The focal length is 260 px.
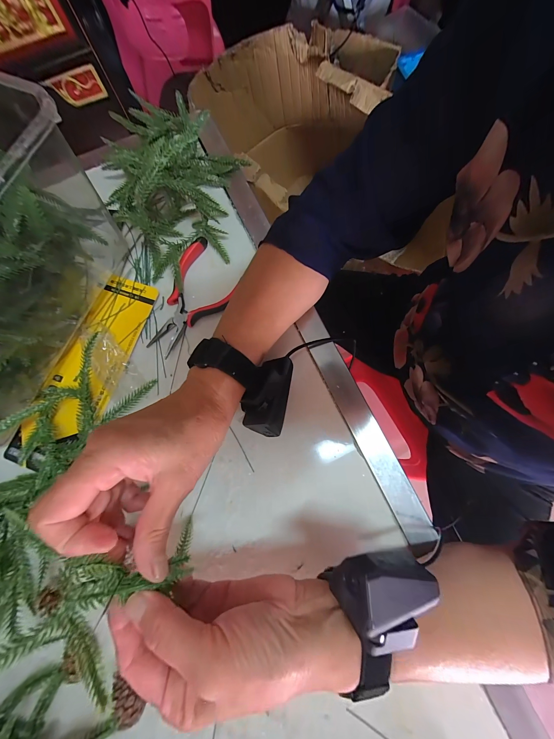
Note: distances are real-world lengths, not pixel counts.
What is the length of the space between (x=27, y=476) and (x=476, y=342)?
1.645ft

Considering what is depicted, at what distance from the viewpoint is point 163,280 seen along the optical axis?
30.8 cm

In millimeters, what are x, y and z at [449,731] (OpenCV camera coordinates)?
(143, 299, 217)

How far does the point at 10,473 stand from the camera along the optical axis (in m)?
0.265

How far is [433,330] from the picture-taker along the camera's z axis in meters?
0.332

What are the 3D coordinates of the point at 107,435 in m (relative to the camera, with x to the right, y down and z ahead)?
(-0.098, 0.038, 0.152)

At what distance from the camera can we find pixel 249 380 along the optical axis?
21.6cm

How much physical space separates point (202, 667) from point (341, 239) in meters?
0.320

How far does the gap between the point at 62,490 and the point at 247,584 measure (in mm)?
142

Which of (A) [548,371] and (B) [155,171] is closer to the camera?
(A) [548,371]

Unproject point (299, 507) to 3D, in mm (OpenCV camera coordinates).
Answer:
(22, 134, 255)

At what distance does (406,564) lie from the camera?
172 mm

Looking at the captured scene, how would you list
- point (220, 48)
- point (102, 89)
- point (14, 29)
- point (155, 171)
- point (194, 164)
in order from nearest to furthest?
point (155, 171)
point (194, 164)
point (14, 29)
point (102, 89)
point (220, 48)

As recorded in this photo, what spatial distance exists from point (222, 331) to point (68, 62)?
0.756m

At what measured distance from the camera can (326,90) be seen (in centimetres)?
83.8

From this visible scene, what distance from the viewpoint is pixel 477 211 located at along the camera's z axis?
0.187 meters

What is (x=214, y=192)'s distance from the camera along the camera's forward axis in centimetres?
33.0

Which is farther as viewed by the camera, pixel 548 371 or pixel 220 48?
pixel 220 48

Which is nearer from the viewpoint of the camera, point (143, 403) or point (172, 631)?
point (172, 631)

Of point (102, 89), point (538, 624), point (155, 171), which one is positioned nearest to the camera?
point (538, 624)

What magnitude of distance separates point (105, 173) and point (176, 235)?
12.8 centimetres

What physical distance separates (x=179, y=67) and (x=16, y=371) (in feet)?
4.044

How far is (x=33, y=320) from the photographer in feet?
0.872
